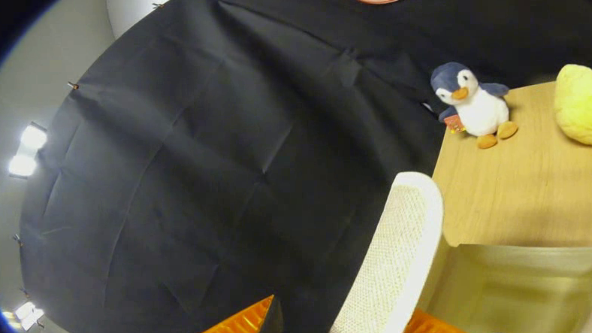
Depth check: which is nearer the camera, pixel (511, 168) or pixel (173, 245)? pixel (511, 168)
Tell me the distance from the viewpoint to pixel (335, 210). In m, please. 0.86 m
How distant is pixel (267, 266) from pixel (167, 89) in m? 0.80 m
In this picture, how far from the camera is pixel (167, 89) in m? 0.76 m
